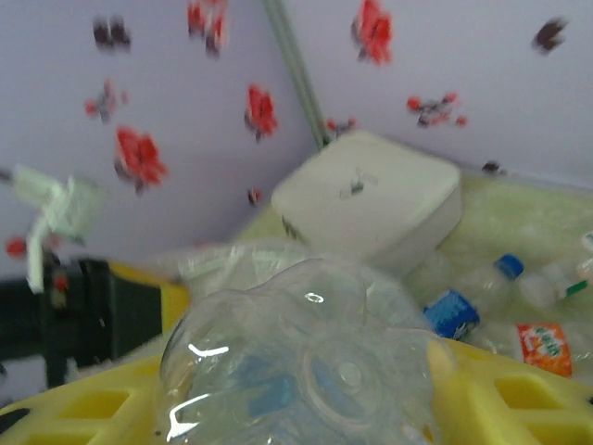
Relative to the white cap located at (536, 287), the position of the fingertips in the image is lower.
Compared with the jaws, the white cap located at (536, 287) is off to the right.
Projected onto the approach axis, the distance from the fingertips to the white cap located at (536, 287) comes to 285 millimeters.
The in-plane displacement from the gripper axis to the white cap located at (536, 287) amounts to 280 millimeters right and 176 millimeters down.
